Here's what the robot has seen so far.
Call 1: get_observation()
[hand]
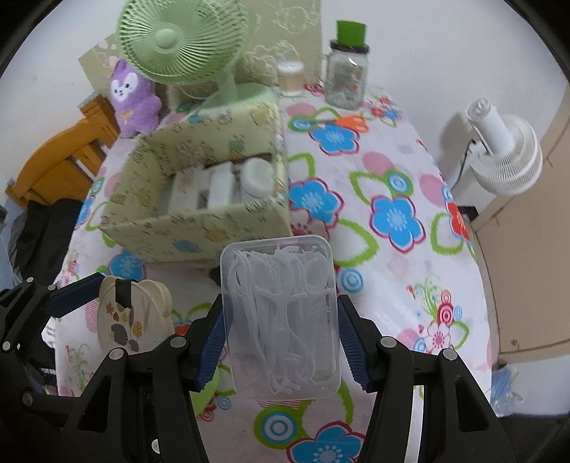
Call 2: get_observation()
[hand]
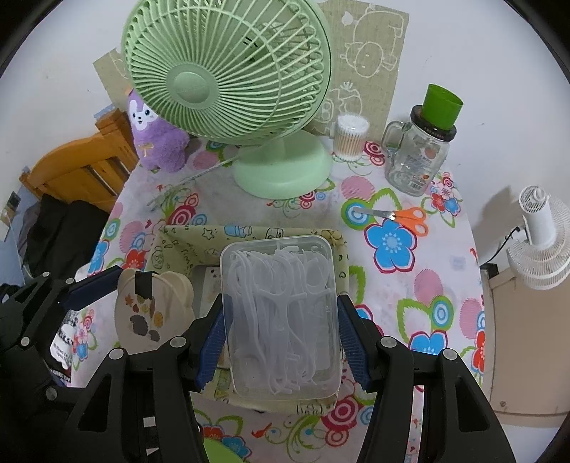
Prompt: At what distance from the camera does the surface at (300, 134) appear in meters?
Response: 0.369 meters

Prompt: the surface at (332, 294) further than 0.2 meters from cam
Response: no

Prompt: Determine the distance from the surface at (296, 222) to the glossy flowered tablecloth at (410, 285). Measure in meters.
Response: 0.185 meters

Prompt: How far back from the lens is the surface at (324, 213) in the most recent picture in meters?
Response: 0.316 meters

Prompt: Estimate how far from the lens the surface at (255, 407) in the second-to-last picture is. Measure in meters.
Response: 0.178 meters

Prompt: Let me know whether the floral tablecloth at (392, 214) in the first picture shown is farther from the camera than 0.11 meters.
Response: yes

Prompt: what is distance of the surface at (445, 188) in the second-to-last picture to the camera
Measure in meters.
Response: 0.271 meters

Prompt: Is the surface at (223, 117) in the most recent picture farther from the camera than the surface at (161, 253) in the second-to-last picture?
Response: no

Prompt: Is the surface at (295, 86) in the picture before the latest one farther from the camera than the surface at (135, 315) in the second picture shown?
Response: yes

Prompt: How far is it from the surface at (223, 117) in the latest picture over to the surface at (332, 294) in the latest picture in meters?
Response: 0.173 meters

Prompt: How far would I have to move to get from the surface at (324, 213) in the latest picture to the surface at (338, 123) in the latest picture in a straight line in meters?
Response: 0.155 meters

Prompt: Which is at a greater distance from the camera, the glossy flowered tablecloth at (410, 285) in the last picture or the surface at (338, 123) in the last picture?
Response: the surface at (338, 123) in the last picture

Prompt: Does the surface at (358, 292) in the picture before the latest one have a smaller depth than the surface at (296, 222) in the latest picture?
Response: yes

